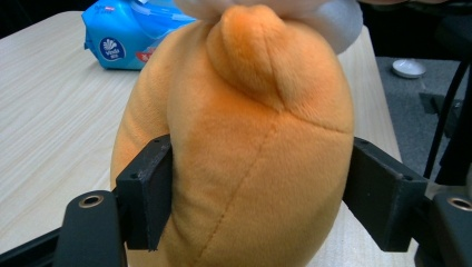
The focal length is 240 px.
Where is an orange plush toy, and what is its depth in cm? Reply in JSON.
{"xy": [245, 150], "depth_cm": 6.9}
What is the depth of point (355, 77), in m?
0.274
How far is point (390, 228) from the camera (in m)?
0.070
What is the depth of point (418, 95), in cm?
126.2
